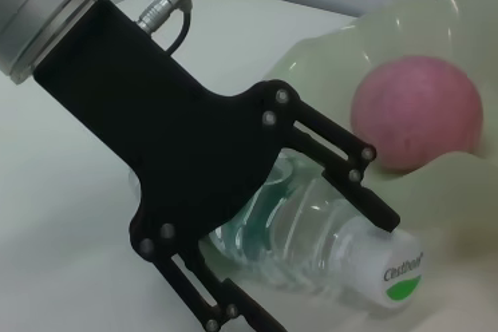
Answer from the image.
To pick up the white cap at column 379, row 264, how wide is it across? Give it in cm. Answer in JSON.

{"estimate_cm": 3.7}

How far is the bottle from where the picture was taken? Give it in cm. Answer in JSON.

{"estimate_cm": 36.3}

